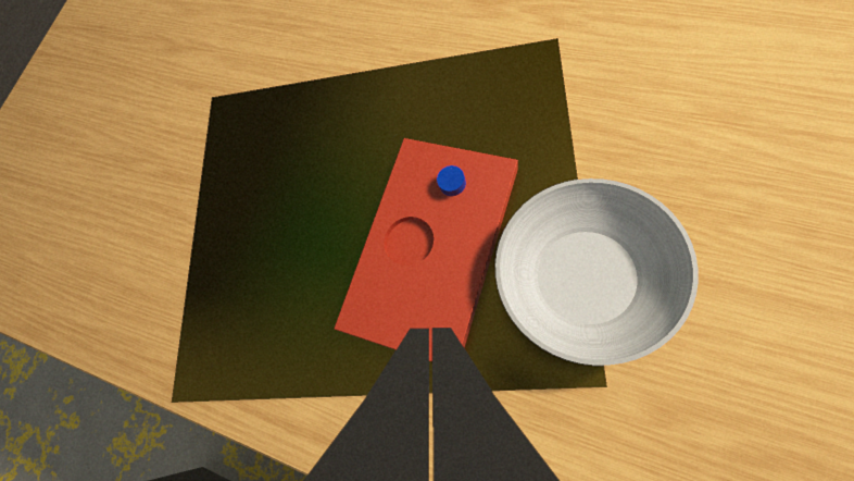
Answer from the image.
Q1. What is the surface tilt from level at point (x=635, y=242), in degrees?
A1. 40

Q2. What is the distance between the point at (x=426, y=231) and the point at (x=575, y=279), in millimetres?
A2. 121

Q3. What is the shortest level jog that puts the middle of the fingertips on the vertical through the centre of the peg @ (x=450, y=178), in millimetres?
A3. 142

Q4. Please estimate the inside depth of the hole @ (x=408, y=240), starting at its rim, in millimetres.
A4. 7

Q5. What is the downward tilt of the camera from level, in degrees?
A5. 68

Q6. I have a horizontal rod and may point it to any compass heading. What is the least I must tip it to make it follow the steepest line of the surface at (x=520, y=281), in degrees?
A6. 43

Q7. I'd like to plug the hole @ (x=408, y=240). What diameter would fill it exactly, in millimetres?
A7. 41

